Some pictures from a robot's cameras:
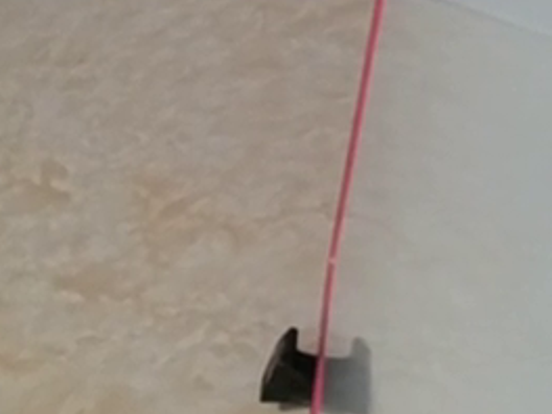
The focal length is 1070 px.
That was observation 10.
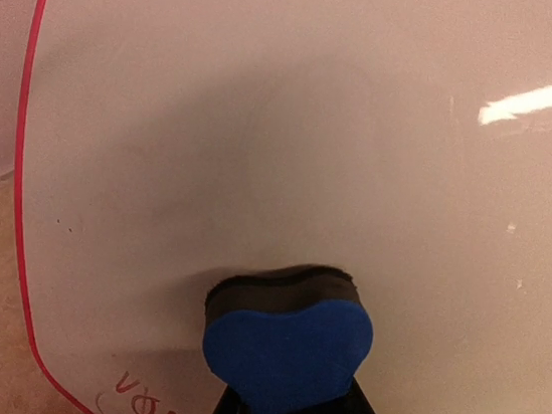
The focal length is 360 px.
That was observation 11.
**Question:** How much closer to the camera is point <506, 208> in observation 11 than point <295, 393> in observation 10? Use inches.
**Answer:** 12.5 inches

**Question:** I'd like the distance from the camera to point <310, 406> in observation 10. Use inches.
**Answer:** about 15.4 inches

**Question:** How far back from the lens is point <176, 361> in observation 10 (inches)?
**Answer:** about 16.7 inches

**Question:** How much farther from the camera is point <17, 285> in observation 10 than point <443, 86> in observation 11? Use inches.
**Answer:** 16.2 inches

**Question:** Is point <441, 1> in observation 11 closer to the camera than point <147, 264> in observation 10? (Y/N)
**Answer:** Y

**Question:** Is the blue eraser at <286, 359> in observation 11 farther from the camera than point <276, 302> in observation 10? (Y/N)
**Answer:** N

